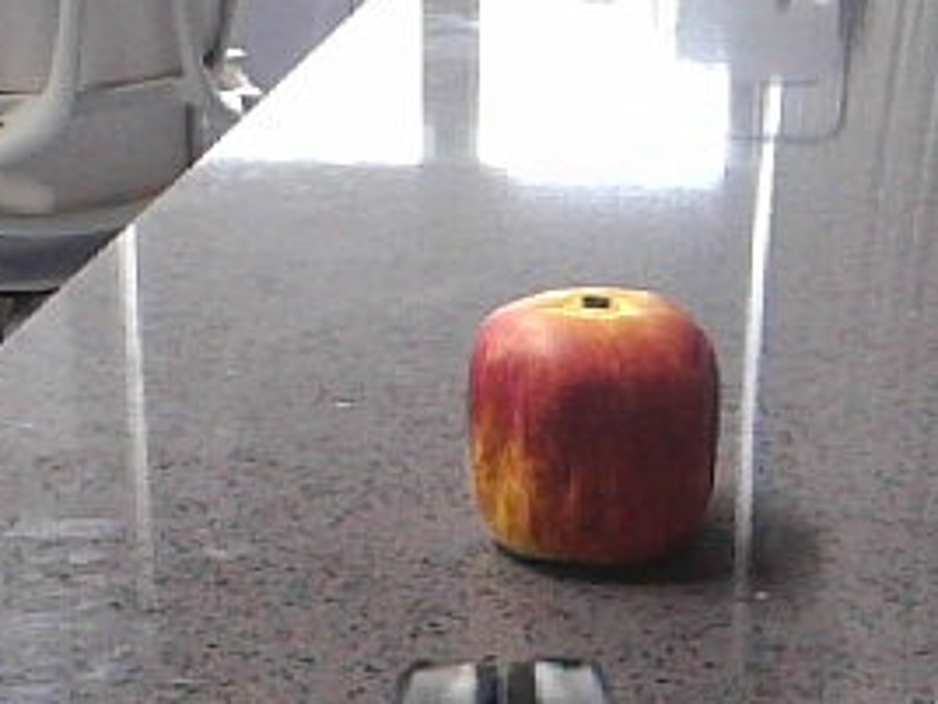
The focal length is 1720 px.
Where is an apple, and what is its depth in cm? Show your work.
Location: (589, 376)
Edge pixels: (593, 288), (593, 565)
Size in pixels = 565 - 288 = 277 px
Real size ~ 7.2 cm
Depth = focal length * real size / size in pixels = 1720 * 7.2 / 277 = 44.7 cm
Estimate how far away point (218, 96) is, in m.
2.338
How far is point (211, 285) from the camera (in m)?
0.679
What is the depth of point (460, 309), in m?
0.652
